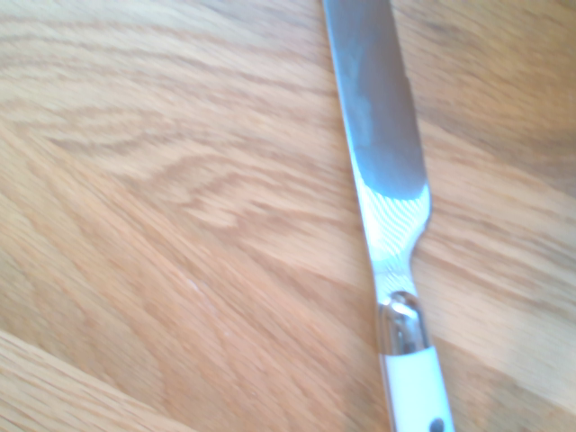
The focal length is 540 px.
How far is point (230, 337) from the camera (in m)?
0.147
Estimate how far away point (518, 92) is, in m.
0.142
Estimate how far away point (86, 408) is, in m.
0.148
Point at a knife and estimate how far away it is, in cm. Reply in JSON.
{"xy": [376, 103], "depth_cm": 14.1}
